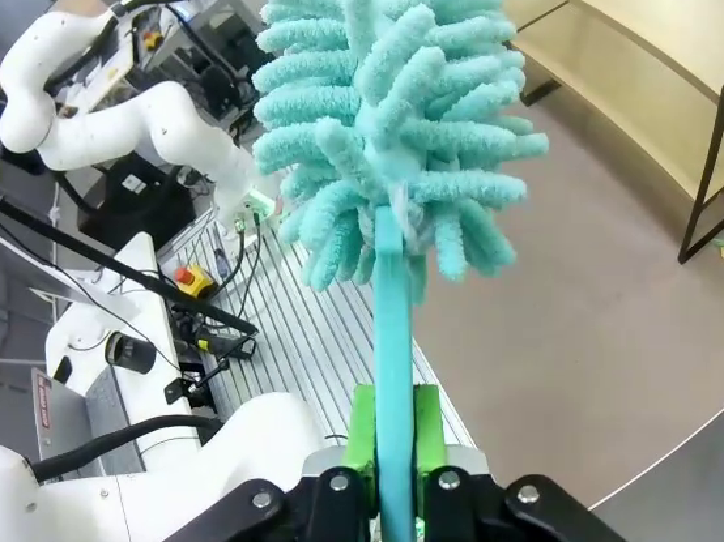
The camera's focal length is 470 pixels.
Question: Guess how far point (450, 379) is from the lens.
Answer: 67.2cm.

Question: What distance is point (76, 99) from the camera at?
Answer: 234.0cm.

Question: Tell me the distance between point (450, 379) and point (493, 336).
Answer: 9.0cm.

